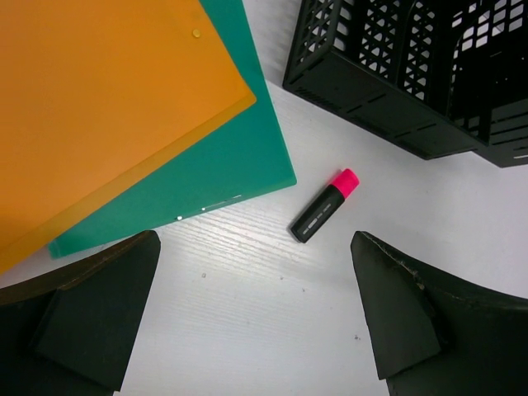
When the wrist drifts left in the image from above the pink highlighter located at <316, 214>, is it going away from or toward the orange folder located at <114, 84>?
Answer: toward
If you counted objects on each side of the photo's vertical midline, which side's count, right or left, would include the pink cap located at <347, 181>?
Answer: right
Seen from behind a backlit sign showing this photo, does the orange folder located at <114, 84> appear to the left or right of the green folder located at <241, 162>?
Answer: right
Measured horizontally, which is nearer the left border of the photo: the green folder located at <241, 162> or the pink cap located at <347, 181>?
Answer: the green folder
